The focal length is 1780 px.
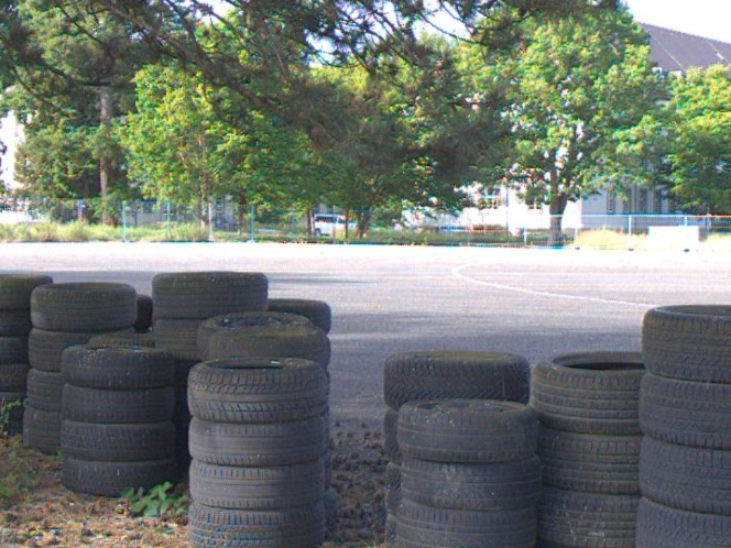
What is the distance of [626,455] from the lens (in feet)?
23.3

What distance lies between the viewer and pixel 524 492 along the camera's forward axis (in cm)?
698

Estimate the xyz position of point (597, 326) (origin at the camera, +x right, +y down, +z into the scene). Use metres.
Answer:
(3.03, 0.65, 23.25)

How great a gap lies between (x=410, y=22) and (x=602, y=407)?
10.1ft

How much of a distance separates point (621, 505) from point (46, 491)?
11.9 feet

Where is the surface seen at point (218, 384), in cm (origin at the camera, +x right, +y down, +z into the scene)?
(-65, 47, 791)

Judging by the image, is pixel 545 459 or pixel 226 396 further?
pixel 226 396

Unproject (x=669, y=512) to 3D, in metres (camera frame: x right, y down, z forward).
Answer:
(1.15, 0.85, 6.74)

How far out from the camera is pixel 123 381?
9.25m

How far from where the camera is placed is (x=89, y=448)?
9.33 m

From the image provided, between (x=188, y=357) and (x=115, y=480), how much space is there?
83 centimetres

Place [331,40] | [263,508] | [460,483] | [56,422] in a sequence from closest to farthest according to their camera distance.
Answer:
[460,483]
[263,508]
[56,422]
[331,40]

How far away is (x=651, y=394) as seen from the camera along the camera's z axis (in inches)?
269

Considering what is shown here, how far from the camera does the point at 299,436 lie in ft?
26.2

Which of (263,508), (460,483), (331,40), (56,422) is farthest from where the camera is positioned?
(331,40)

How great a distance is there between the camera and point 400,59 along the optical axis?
1031cm

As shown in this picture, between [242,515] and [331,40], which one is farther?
[331,40]

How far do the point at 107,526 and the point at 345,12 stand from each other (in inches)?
118

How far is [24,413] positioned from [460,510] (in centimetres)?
497

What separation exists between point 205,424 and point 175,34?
410 centimetres

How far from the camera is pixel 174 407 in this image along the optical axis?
375 inches

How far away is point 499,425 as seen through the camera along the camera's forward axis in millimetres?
6947

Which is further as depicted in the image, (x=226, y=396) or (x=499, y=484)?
(x=226, y=396)
